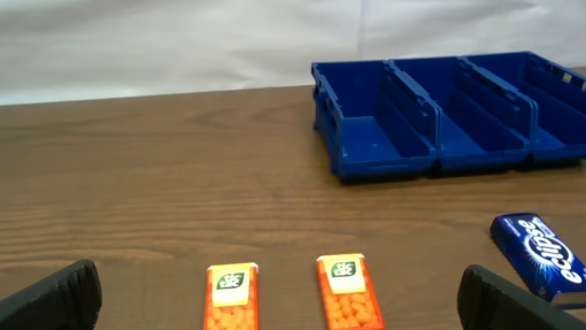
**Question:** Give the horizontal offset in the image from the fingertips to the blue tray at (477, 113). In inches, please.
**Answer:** 8.9 in right

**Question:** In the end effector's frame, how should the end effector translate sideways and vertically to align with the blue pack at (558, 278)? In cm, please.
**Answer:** 19.3 cm right and 12.1 cm down

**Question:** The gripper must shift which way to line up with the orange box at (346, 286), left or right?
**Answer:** right

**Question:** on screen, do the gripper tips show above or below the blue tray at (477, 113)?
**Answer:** below

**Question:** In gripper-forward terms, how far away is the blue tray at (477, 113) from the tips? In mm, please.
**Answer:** 363 mm

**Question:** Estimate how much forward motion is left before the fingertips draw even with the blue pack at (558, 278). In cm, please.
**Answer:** 13.2 cm

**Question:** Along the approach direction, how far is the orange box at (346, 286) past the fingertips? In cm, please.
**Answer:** 13.2 cm

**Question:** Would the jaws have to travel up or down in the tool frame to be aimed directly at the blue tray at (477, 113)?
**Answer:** down

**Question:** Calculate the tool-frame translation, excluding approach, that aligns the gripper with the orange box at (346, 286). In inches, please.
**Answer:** 1.8 in right and 5.4 in down

